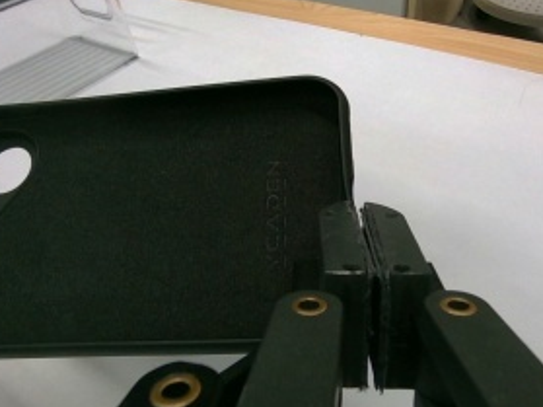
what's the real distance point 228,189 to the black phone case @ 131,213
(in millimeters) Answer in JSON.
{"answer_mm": 27}
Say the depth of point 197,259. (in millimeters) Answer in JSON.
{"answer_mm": 104}
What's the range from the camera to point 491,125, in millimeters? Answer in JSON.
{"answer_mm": 256}
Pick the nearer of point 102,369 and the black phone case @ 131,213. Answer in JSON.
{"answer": "black phone case @ 131,213"}
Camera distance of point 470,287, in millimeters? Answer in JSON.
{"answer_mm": 180}
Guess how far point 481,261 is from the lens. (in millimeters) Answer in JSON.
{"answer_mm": 188}
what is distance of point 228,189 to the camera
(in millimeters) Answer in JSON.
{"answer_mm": 110}
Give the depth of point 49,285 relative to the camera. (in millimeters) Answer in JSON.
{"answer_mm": 112}
